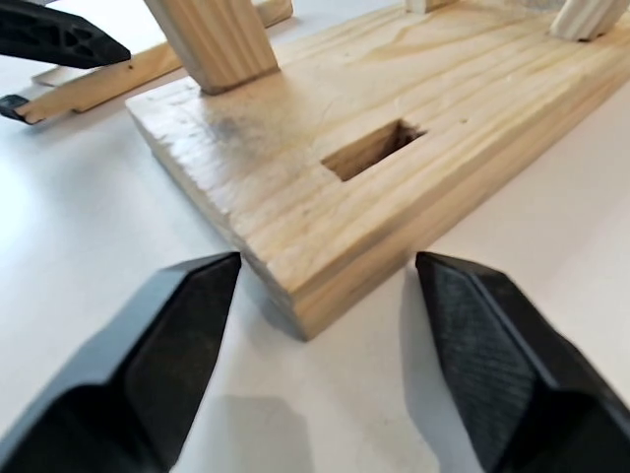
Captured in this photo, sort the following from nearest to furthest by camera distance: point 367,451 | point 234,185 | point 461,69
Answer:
1. point 367,451
2. point 234,185
3. point 461,69

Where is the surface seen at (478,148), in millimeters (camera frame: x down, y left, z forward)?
(-33, -51, 97)

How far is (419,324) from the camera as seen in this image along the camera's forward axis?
0.315ft

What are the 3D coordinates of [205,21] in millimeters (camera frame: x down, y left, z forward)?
(-98, 49, 127)

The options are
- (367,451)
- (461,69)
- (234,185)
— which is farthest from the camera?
(461,69)

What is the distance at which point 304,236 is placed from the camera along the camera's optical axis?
0.273ft

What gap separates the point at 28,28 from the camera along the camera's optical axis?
0.514ft

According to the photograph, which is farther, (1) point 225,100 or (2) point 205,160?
(1) point 225,100

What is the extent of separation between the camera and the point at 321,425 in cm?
8.1

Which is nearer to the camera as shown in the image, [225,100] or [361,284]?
[361,284]

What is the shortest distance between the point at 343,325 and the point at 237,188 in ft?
0.188

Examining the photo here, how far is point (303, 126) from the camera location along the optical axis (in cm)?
11.9

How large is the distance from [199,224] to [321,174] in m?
0.060

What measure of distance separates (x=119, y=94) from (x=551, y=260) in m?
0.276

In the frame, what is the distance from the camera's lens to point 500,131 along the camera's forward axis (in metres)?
0.101

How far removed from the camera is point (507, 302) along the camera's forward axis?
0.199 feet

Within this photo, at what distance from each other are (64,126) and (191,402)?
0.725 feet

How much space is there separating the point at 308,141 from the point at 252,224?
4.4cm

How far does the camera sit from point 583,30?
14.1cm

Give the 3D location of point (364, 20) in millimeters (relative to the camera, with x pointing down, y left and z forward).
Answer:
(-149, -29, 192)

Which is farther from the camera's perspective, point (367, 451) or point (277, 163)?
point (277, 163)

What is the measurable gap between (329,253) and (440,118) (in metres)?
0.072

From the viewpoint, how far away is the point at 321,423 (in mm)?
81
